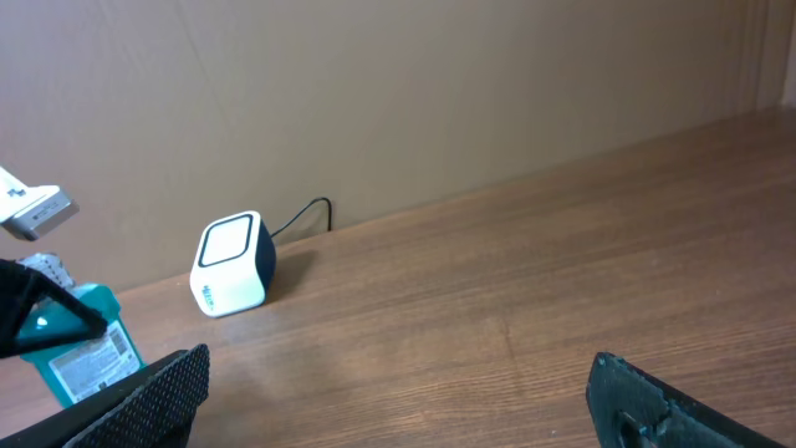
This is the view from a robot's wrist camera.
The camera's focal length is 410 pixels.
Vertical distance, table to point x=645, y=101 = 6.0 centimetres
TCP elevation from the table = 18.7 centimetres
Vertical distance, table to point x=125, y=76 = 30.8 centimetres
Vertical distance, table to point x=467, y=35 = 21.7 centimetres
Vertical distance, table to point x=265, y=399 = 0.0 centimetres
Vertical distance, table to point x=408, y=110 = 14.6 centimetres
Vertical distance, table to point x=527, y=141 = 5.1 centimetres
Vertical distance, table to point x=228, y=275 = 5.3 centimetres
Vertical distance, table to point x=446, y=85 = 16.4 centimetres
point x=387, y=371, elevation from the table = 0.0 centimetres
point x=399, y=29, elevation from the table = 25.1 centimetres
